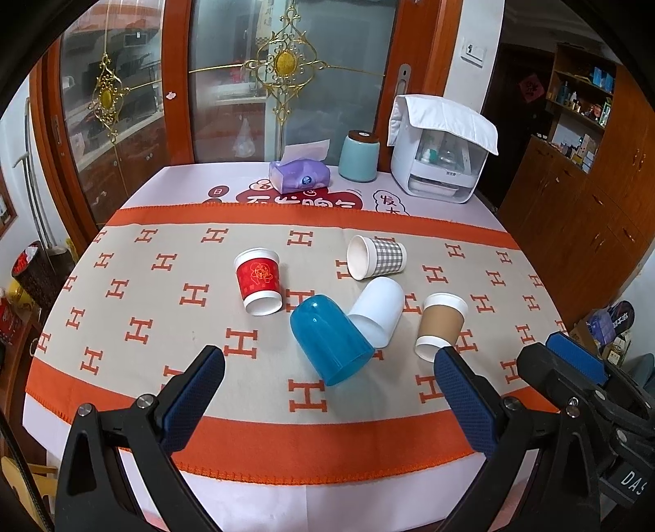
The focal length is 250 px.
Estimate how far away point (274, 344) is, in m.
0.335
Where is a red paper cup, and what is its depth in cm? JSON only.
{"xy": [259, 281], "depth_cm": 33.3}
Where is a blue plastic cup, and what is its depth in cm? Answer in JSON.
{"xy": [330, 346], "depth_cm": 27.9}
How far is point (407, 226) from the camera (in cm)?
56.6
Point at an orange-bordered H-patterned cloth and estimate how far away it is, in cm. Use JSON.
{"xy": [123, 287], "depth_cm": 35.4}
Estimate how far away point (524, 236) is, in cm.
167.2
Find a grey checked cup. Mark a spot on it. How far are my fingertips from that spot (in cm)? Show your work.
Where the fingertips would meet: pixel (325, 343), depth: about 13.1 cm
Grey checked cup: pixel (382, 256), depth: about 39.8 cm
Forward = object depth - fingertip depth = 39.8 - 13.1 = 26.7 cm
Right of the fingertips: about 9.1 cm
Down from the fingertips: about -6.9 cm
Total distance = sqrt(forward^2 + right^2 + down^2) = sqrt(26.7^2 + 9.1^2 + (-6.9)^2) = 29.0 cm
